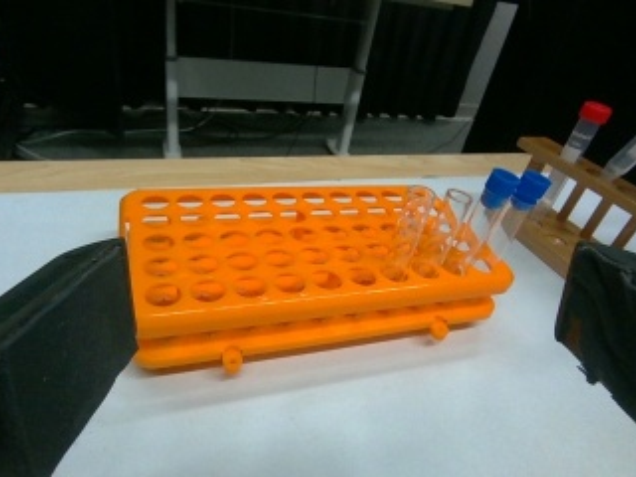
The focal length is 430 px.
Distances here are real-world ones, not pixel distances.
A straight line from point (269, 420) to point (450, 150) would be 2309 mm long.
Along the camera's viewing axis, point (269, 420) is 225 mm out.
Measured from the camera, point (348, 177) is 514 mm away.
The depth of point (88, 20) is 1375 mm.
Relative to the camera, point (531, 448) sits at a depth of 240 mm.
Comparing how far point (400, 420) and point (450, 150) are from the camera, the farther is point (450, 150).
